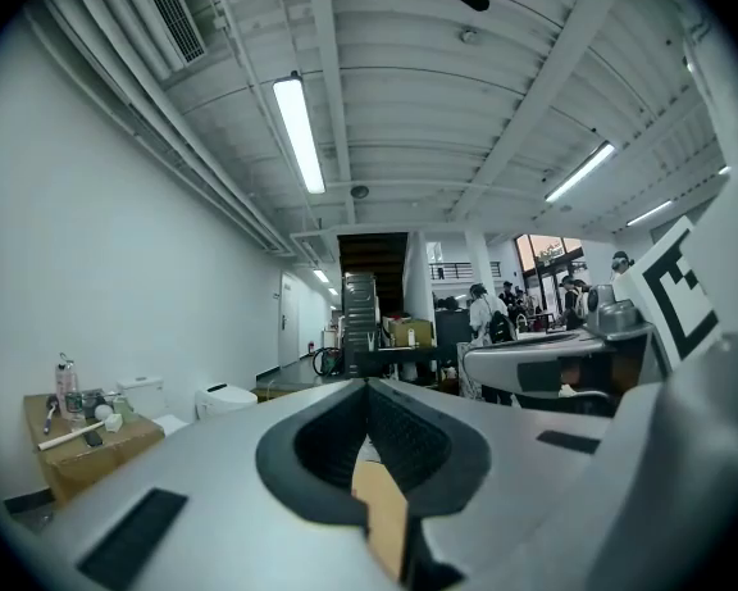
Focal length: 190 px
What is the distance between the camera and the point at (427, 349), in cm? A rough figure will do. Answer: Approximately 206 centimeters.
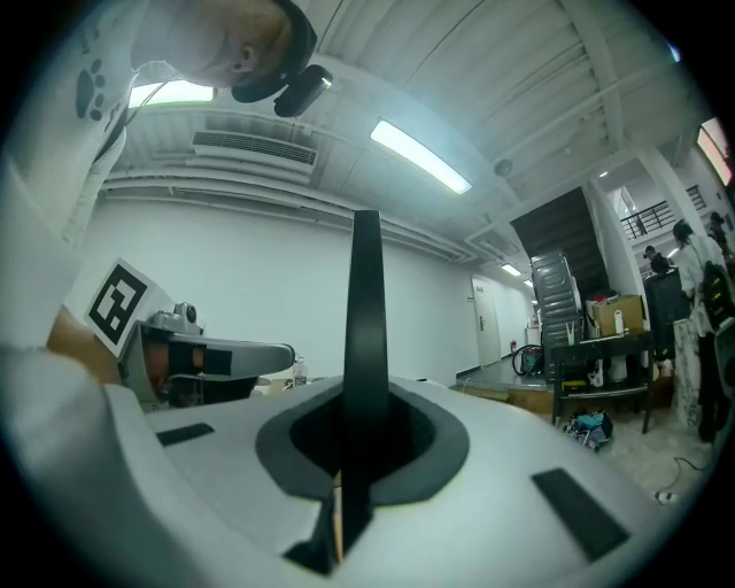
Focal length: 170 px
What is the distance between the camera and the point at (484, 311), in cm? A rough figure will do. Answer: Approximately 345 centimeters.
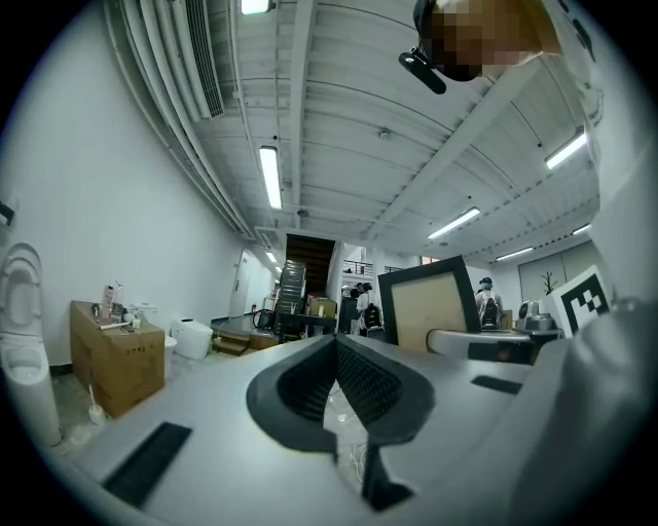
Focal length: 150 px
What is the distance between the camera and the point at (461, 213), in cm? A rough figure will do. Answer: Approximately 238 centimeters.
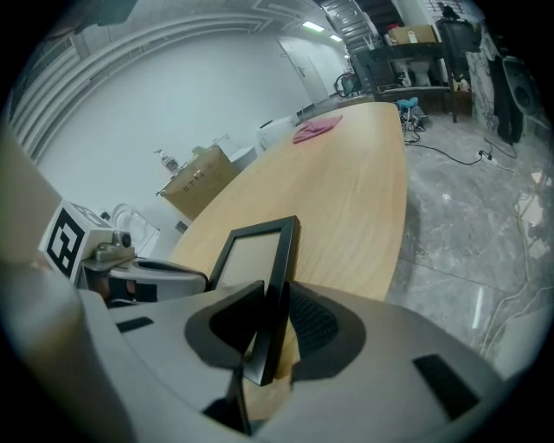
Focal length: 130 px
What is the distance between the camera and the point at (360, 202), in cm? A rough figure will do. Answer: Approximately 12 centimeters.
